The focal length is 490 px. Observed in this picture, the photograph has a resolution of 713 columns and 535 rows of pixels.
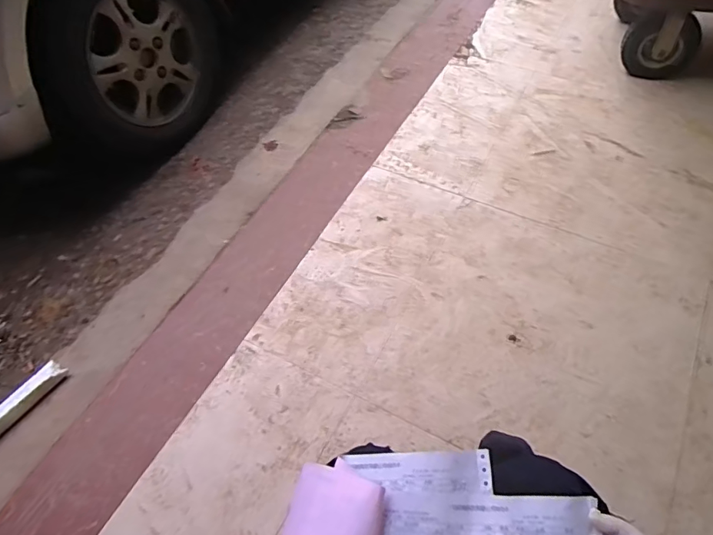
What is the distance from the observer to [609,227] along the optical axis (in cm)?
122.7

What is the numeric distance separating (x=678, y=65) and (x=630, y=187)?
0.53 meters

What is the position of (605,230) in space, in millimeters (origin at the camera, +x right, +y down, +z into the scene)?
(646, -95, 1223)

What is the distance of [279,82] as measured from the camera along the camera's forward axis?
1.90 metres

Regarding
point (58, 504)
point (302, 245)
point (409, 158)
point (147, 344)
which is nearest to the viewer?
point (58, 504)

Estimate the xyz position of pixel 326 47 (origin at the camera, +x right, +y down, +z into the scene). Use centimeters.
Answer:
(-11.5, -86.6, 192.0)

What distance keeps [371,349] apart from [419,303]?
6.48 inches

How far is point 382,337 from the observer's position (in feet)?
3.60

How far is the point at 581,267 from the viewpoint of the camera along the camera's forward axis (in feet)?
3.74

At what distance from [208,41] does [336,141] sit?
0.63 metres

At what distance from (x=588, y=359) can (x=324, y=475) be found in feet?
2.42

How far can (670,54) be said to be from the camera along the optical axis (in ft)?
4.75

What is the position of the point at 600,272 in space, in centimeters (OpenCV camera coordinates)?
(59.5, 1.2, 114.6)

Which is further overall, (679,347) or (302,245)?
(302,245)

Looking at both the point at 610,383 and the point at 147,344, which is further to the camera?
the point at 147,344

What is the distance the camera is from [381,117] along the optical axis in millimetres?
1506

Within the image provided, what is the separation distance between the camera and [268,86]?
188.3 cm

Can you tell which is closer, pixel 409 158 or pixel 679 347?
pixel 679 347

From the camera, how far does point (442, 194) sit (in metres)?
1.33

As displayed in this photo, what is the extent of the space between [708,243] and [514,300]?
0.54 metres

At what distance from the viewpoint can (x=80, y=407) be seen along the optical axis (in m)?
1.05

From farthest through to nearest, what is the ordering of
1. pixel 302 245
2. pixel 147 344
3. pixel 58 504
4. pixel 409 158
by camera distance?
1. pixel 409 158
2. pixel 302 245
3. pixel 147 344
4. pixel 58 504

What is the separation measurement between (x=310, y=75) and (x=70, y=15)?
0.78 metres
